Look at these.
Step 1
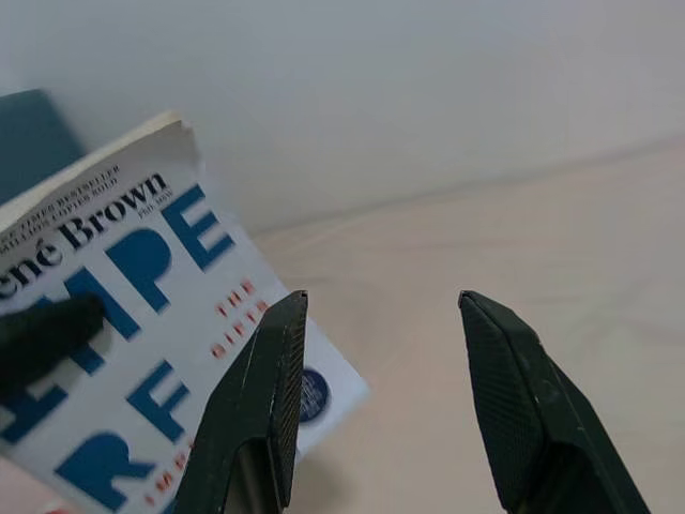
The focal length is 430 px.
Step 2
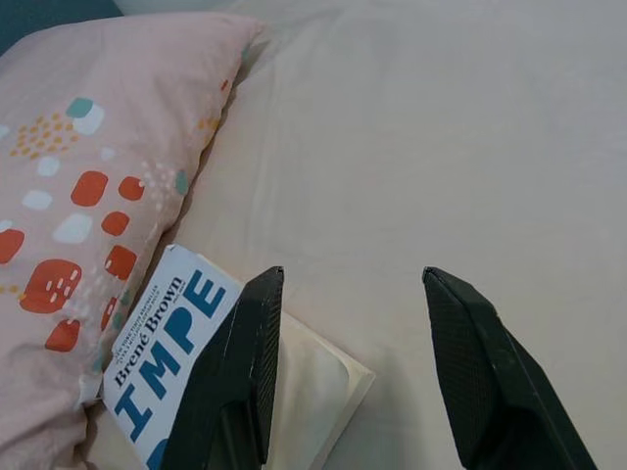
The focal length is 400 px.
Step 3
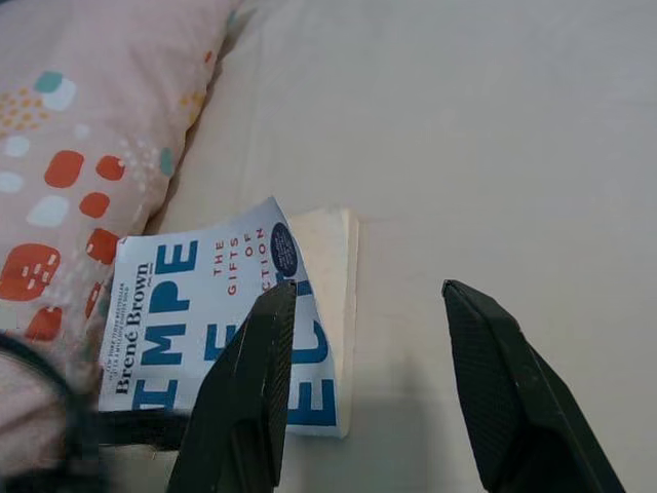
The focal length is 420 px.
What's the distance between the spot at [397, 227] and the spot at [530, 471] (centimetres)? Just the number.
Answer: 20.2
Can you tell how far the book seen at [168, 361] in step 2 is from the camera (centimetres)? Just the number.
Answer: 28.6
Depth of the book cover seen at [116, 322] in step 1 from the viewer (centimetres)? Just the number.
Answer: 21.8
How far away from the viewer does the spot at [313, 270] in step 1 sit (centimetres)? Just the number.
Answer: 79.2
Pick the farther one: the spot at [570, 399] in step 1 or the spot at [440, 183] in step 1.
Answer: spot at [440, 183] in step 1
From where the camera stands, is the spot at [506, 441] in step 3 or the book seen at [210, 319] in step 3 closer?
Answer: spot at [506, 441] in step 3
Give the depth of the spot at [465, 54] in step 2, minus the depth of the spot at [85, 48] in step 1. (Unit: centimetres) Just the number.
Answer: -43.3
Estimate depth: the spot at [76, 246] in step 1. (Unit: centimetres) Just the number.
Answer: 21.0
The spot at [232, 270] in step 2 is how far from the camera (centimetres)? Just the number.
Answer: 33.0
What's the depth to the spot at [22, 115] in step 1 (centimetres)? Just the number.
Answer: 79.8
